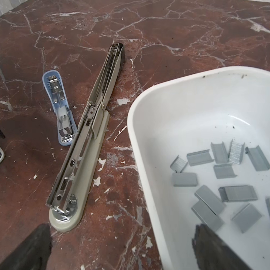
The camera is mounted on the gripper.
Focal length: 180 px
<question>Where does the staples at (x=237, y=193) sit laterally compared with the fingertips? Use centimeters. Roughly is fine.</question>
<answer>12 cm right or so.</answer>
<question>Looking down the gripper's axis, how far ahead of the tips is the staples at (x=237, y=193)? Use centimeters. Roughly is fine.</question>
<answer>7 cm along the approach axis.</answer>
